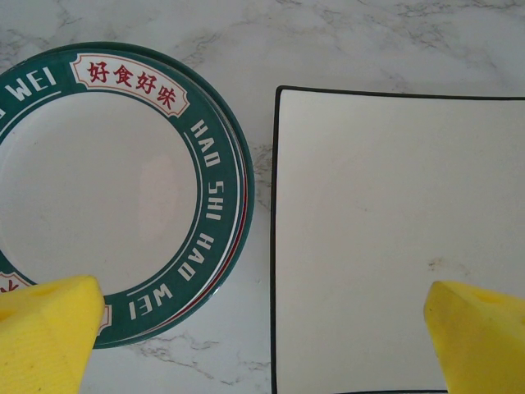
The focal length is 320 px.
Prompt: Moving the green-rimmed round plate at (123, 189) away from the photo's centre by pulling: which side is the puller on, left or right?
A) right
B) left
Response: B

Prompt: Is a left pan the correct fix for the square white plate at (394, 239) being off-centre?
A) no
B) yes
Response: A

